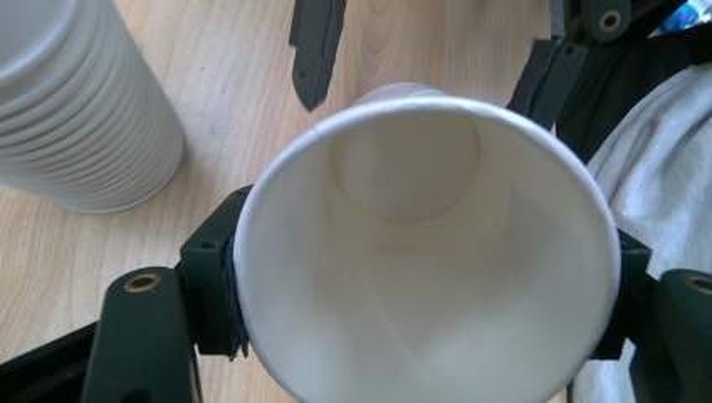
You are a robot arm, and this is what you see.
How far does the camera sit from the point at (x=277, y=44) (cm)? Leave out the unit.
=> 21.2
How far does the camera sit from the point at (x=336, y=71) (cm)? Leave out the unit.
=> 21.5
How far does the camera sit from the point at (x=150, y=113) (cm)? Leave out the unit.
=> 14.3
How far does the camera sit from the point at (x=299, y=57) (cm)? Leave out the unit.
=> 11.4
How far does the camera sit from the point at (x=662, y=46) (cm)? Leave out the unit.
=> 24.3
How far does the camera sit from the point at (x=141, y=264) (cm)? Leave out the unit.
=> 17.1
